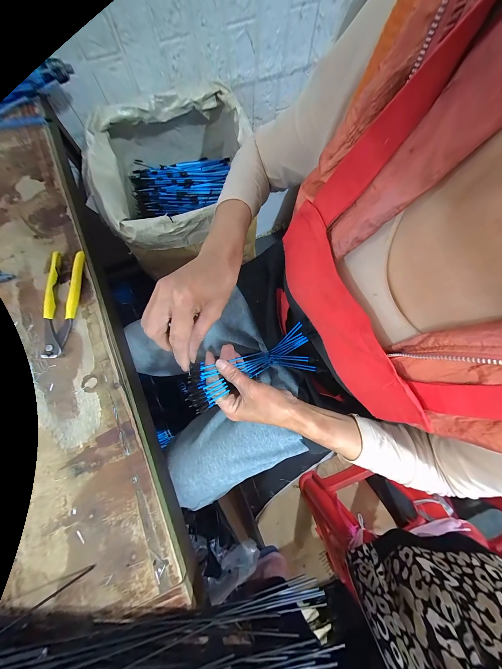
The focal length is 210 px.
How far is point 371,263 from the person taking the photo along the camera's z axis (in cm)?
18.8

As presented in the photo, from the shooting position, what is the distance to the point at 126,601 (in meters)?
0.253

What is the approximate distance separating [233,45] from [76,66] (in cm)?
32.5

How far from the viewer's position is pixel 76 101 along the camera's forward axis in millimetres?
443

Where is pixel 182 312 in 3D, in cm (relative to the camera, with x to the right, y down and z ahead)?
(-6.6, -2.1, 20.2)

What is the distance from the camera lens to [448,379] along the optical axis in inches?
6.54

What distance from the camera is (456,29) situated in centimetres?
10.2

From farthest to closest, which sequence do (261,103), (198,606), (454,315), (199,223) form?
1. (261,103)
2. (199,223)
3. (198,606)
4. (454,315)

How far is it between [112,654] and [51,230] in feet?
1.806

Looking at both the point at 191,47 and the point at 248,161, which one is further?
the point at 191,47

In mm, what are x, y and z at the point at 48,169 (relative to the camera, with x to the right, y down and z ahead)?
(-343, -281, 358)

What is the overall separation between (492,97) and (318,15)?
75.2 centimetres

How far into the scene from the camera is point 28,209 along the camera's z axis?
0.350 meters

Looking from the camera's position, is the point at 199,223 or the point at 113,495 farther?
the point at 199,223

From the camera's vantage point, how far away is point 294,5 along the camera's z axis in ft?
1.532

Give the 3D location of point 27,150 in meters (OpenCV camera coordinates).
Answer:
(-0.389, -0.321, 0.367)

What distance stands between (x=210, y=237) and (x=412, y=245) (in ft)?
0.661

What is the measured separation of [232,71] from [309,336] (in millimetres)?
673

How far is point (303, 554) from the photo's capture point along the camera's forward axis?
0.867m

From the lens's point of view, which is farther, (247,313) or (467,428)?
(247,313)

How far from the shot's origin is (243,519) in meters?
0.774

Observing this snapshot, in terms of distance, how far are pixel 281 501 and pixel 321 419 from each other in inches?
34.35

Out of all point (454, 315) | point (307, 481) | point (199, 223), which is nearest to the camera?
point (454, 315)
